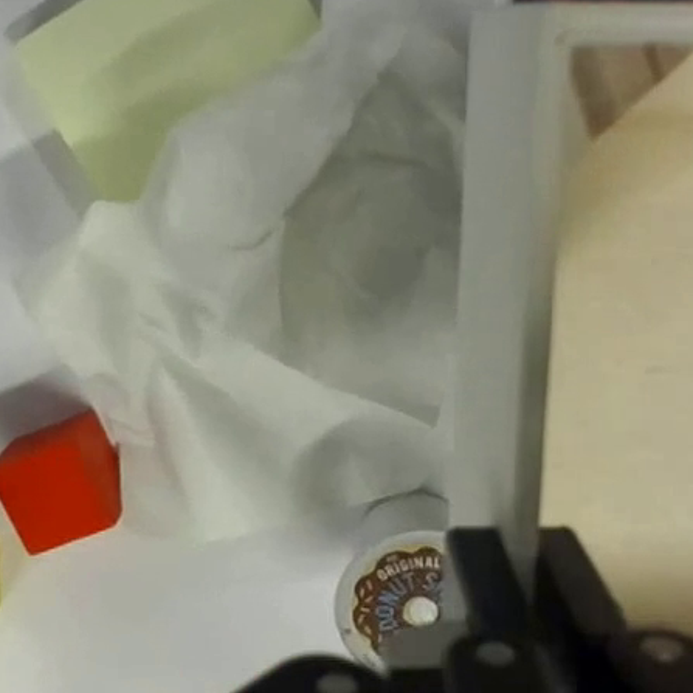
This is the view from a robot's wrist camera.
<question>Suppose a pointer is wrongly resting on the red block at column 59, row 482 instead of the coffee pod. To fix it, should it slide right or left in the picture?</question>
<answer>right</answer>
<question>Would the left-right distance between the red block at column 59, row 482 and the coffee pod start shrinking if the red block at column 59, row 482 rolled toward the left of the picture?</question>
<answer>no</answer>
